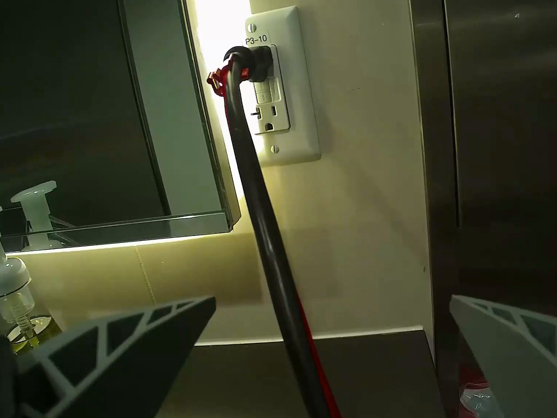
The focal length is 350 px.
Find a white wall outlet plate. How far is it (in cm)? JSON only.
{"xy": [278, 103], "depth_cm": 28.3}
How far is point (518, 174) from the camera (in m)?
0.294
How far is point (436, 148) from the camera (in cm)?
28.9
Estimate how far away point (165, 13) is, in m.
0.221
